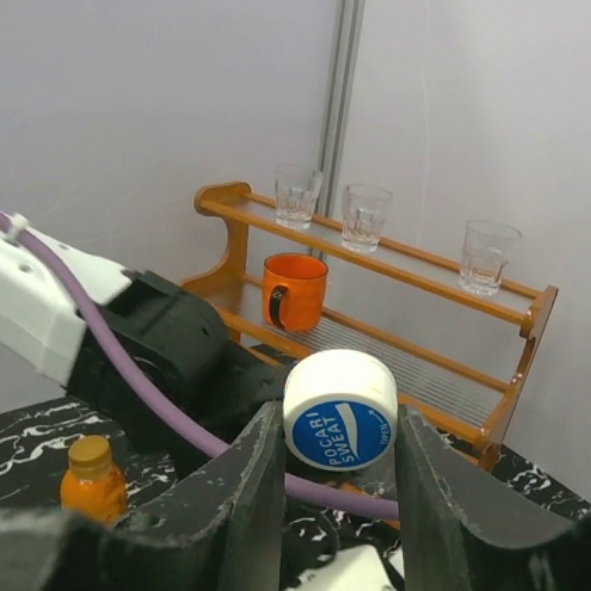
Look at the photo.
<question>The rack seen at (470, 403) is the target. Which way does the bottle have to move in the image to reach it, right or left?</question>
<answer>Right</answer>
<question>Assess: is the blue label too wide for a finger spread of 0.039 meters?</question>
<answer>No</answer>
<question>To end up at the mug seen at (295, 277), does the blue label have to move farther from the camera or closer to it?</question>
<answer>Farther</answer>
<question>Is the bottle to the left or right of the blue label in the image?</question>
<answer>Left</answer>
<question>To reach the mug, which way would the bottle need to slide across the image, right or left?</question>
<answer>Right</answer>
